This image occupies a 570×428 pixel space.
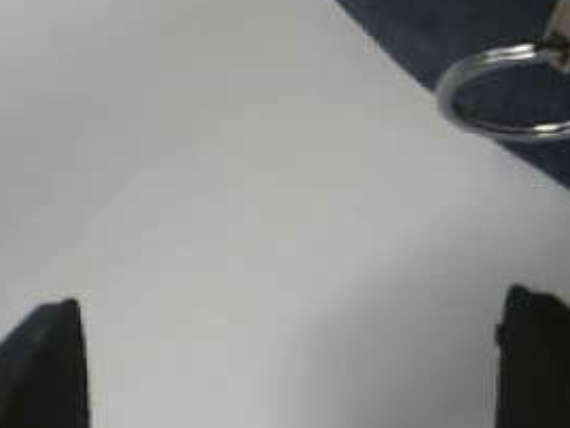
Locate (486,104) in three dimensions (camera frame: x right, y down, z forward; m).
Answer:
(0.036, -0.020, 0.187)

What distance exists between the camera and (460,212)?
8.95 inches

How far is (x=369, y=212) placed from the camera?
0.230 m

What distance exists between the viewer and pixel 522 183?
227 millimetres

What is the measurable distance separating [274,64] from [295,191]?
0.033 meters

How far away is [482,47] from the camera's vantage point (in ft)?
0.569

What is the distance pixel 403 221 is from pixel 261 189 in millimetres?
33

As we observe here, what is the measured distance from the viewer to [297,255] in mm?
230

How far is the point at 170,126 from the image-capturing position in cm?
24.4

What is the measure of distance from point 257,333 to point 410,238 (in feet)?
0.128

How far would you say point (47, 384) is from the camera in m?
0.102

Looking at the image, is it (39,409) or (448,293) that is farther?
(448,293)

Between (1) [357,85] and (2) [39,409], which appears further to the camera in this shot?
(1) [357,85]

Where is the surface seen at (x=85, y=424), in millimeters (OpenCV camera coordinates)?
(-22, 24, 120)

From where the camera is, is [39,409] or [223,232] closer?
[39,409]

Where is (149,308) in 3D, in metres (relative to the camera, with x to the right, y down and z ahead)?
(-0.030, 0.021, 0.231)

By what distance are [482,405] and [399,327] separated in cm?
2.3

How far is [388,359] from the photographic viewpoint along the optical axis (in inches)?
8.67

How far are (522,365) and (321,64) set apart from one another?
14.7 centimetres

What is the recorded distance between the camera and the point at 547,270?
22.1 centimetres

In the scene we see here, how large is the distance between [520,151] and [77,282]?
0.102m
